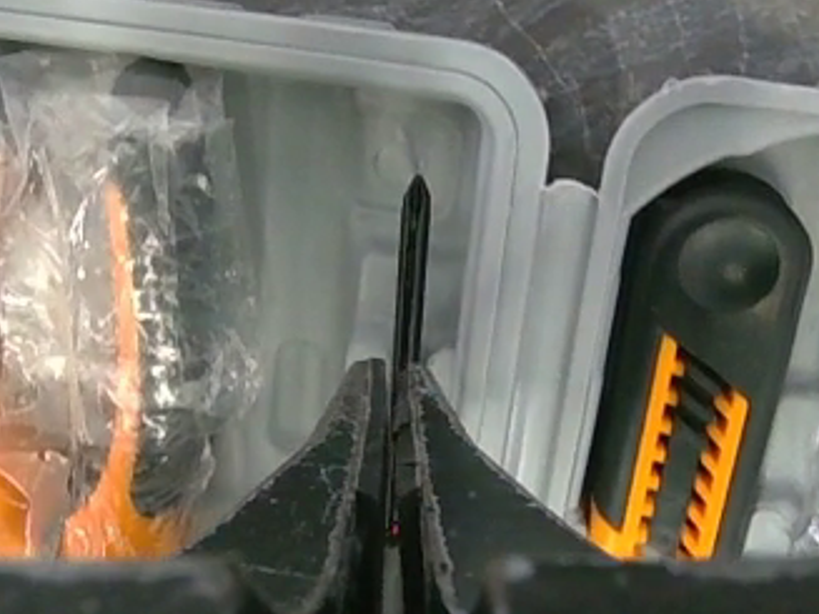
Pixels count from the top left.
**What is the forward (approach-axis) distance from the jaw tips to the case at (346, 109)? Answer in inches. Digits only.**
2

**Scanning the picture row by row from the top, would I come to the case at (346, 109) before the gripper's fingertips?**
yes

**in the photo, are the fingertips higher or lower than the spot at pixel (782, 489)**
higher

